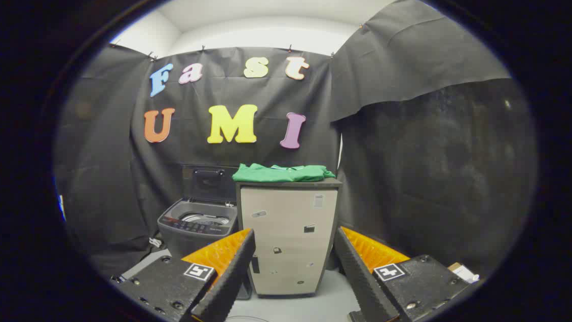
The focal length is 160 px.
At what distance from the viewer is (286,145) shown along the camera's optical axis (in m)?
1.214

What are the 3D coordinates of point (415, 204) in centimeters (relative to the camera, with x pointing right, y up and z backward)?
(53.8, -20.5, -49.6)

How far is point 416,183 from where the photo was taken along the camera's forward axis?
50.4 cm

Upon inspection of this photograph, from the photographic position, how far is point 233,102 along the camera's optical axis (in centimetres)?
110.1

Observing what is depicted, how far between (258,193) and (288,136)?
0.753 metres

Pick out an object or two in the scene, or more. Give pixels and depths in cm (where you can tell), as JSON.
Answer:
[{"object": "dark grey top-loading washing machine", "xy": [196, 226], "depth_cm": 57.5}, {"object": "beige cabinet", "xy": [289, 236], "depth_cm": 55.2}, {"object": "folded green garment", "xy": [280, 173], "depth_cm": 60.2}, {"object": "small box", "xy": [463, 272]}]

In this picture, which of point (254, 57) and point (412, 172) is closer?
point (412, 172)

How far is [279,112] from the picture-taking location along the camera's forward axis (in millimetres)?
1167

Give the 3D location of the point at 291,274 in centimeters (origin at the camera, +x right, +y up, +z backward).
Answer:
(1.2, -59.3, -56.9)

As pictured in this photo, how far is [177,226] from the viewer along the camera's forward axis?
20.94 inches

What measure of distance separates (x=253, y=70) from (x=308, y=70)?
1.487 feet

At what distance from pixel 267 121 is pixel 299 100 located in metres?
0.310

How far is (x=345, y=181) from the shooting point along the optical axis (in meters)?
1.077

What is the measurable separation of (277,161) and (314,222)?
0.732m

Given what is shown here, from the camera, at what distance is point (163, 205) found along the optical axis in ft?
3.582

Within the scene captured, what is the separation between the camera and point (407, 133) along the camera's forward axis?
0.555 m

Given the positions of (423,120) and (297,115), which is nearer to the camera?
(423,120)
